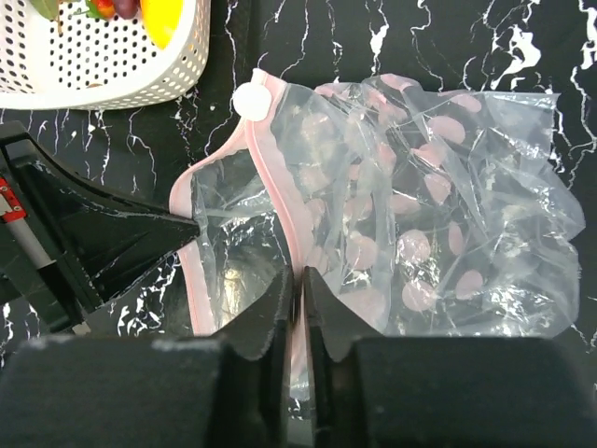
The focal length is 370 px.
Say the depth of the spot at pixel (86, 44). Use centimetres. 37.4 cm
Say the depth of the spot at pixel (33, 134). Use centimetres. 38.9 cm
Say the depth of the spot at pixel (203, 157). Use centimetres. 35.8 cm
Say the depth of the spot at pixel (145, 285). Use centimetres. 36.6 cm
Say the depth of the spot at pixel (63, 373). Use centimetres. 3.2 cm
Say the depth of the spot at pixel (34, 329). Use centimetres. 38.5 cm
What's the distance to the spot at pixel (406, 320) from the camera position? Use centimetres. 30.8 cm
